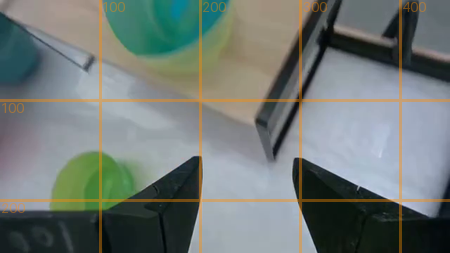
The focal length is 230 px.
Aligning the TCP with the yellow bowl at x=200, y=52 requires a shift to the left.
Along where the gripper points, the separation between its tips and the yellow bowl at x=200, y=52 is one hundred eighteen millimetres.
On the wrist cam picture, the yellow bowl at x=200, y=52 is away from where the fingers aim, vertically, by forty-seven millimetres up.
